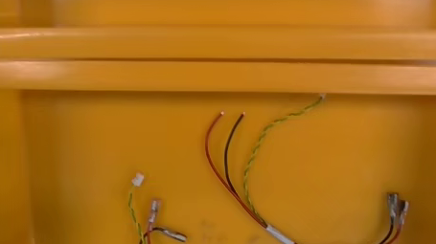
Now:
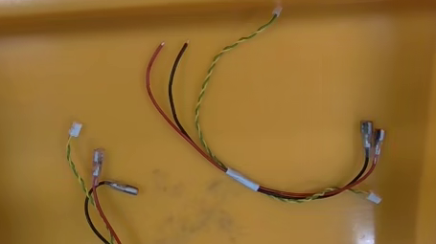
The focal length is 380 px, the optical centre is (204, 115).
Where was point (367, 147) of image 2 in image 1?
[392, 216]
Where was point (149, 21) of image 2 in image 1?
[214, 94]
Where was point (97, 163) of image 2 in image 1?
[153, 210]
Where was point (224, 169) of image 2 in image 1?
[265, 226]
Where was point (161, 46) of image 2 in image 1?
[221, 114]
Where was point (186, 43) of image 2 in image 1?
[242, 114]
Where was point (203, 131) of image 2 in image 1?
[250, 191]
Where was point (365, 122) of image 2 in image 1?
[392, 194]
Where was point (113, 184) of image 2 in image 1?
[165, 230]
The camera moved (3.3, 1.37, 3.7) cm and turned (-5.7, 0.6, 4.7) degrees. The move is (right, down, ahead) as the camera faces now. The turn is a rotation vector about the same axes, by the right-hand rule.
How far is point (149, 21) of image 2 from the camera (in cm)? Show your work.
Same point in image 1: (214, 94)
Lens distortion: small
Without the rotation = (214, 94) rotated by (5.7, -0.6, -4.7) degrees = (207, 55)
Disparity in x = 207 - 149 = 58 px
Pixels from centre = 207 - 204 = 3 px
Depth = (focal length * move right - pixels from centre * move ahead) / disparity = (380 * 3.3 - 3 * 3.7) / 58 = (1254 - 11.1) / 58 = 1242.9 / 58 = 21.4 cm
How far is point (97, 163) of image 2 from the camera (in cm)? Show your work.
Same point in image 1: (153, 210)
Lens distortion: small
Without the rotation = (153, 210) rotated by (5.7, -0.6, -4.7) degrees = (156, 175)
Disparity in x = 156 - 97 = 59 px
Pixels from centre = 156 - 204 = -48 px
Depth = (focal length * move right - pixels from centre * move ahead) / disparity = (380 * 3.3 - (-48) * 3.7) / 59 = (1254 - (-177.6)) / 59 = 1431.6 / 59 = 24.3 cm
